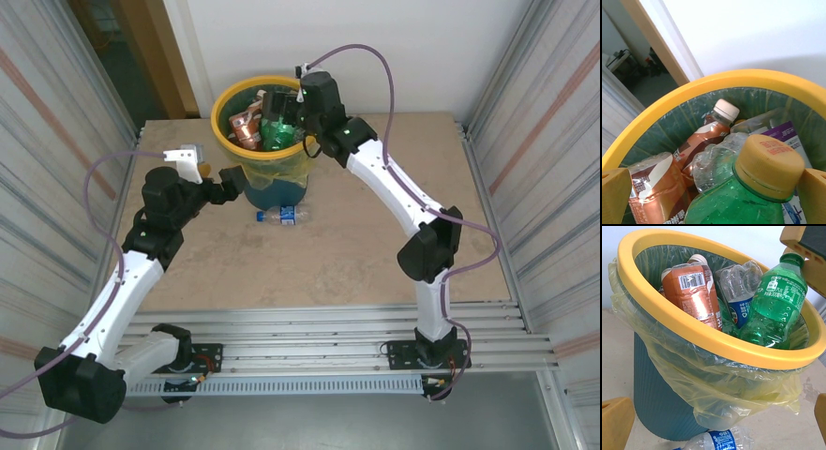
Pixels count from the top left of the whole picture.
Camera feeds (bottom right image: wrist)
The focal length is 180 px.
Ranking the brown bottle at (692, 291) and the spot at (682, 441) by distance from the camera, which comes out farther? spot at (682, 441)
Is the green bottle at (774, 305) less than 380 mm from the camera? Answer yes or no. Yes
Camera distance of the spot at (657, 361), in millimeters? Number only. 173
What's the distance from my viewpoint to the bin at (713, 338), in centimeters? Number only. 13.6
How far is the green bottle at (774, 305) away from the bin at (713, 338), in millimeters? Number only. 102
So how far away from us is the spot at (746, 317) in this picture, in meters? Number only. 0.254
